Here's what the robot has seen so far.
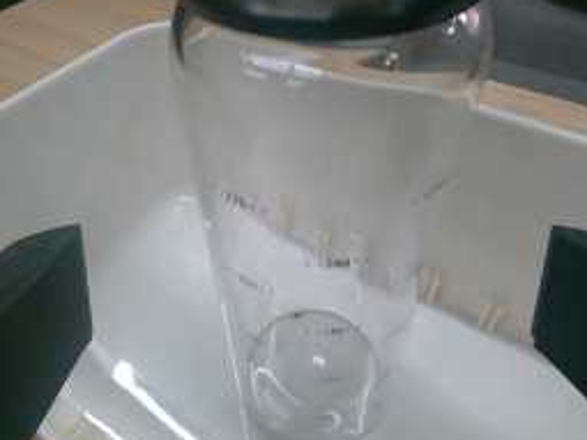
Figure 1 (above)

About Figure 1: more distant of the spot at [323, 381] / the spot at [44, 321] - The spot at [323, 381].
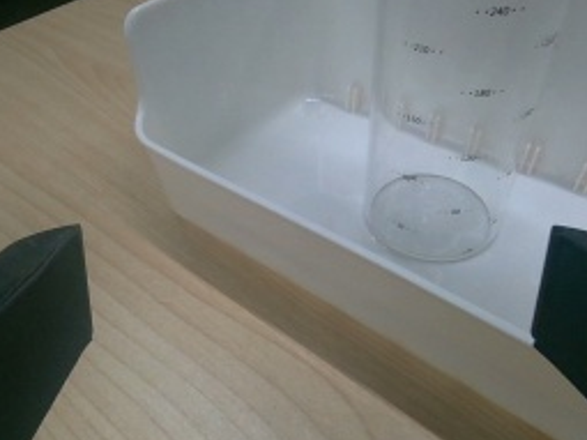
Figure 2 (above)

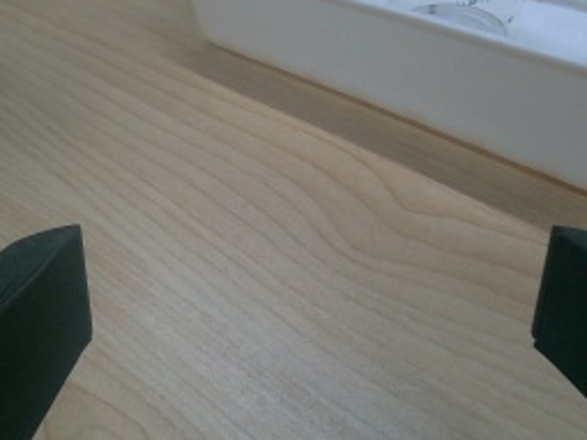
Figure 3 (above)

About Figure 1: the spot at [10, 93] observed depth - 33.8 cm.
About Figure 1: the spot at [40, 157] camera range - 18.1 cm.
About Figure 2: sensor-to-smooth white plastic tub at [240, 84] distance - 26.0 cm.
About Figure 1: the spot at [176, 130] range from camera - 23.7 cm.
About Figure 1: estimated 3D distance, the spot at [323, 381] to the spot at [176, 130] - 14.6 cm.
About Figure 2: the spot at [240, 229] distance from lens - 19.7 cm.
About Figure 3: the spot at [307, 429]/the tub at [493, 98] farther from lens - The tub at [493, 98].
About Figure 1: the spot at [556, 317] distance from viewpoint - 9.2 cm.
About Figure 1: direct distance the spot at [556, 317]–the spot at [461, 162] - 8.8 cm.
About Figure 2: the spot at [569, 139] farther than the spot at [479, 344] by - 8.6 cm.
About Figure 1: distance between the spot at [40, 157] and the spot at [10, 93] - 20.0 cm.
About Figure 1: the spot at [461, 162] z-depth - 17.2 cm.
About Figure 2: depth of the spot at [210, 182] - 18.3 cm.
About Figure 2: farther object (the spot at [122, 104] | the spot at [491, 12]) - The spot at [122, 104].
